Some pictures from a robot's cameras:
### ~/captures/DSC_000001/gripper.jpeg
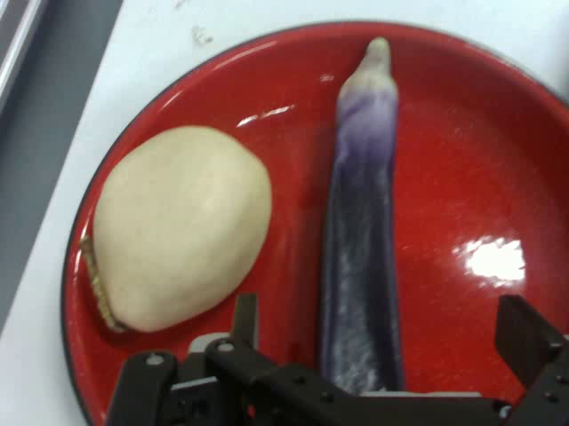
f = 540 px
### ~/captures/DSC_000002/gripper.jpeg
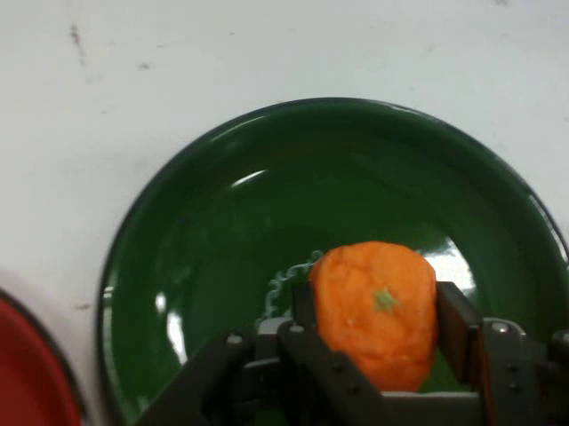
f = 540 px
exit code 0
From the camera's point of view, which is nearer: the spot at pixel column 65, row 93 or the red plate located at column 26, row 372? The red plate located at column 26, row 372.
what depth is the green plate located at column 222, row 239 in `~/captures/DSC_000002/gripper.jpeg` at About 29 cm.
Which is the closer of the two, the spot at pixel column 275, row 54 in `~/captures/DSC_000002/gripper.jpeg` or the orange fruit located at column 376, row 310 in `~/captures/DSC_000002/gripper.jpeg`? The orange fruit located at column 376, row 310 in `~/captures/DSC_000002/gripper.jpeg`.
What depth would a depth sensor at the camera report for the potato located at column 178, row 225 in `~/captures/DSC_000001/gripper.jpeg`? About 21 cm.
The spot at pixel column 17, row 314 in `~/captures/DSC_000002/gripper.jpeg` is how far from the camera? About 25 cm.
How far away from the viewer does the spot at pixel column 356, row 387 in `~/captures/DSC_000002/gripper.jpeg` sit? About 10 cm.
